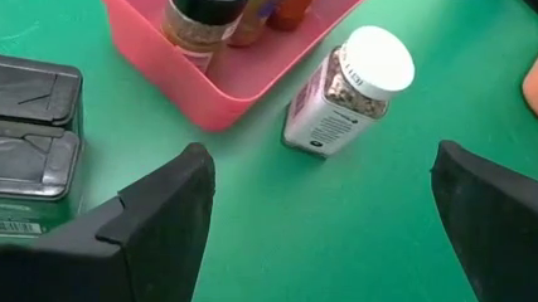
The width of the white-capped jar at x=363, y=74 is 5 centimetres.
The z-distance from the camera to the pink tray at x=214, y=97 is 24 centimetres.
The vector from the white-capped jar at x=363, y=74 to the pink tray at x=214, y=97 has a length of 9 centimetres.
